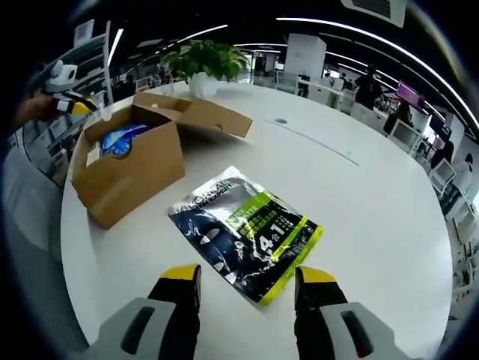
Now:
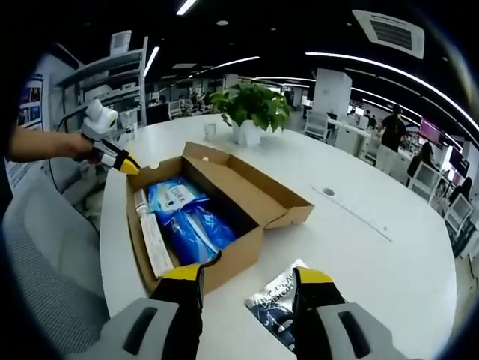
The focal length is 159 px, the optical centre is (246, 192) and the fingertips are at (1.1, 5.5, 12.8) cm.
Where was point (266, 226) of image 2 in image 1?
[178, 120]
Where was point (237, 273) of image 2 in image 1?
[165, 187]
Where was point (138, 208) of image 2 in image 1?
[90, 153]
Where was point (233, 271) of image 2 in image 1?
[159, 181]
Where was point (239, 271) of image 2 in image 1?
[167, 185]
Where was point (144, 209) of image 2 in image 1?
[95, 152]
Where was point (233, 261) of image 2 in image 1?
[152, 161]
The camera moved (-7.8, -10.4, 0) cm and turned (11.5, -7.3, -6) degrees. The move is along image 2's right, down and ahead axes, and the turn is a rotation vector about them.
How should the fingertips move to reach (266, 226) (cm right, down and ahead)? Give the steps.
Match in image 1: (178, 120)
Lens distortion: too large to triangulate
Depth by eye ≈ 19.5 cm
Right of the camera = (x - centre x) × depth / focal length = (266 - 246) × 19.5 / 159 = 2.5 cm
Down from the camera = (y - centre y) × depth / focal length = (226 - 192) × 19.5 / 159 = 4.2 cm
From the fingertips = (right, down, depth) - fingertips = (2.5, 4.2, 19.5) - (1.1, 5.5, 12.8) = (1.4, -1.3, 6.7) cm
Is that point where the fingertips would close? no
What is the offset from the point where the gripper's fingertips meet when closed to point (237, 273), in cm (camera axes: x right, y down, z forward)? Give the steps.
Match in image 1: (165, 187)
Lens distortion: too large to triangulate
Depth by eye ≈ 21.9 cm
Right of the camera ≈ -1.3 cm
Down from the camera ≈ 12.3 cm
From the fingertips = (right, down, depth) - fingertips = (-1.3, 12.3, 21.9) - (1.1, 5.5, 12.8) = (-2.4, 6.8, 9.1) cm
Is that point where the fingertips would close? no
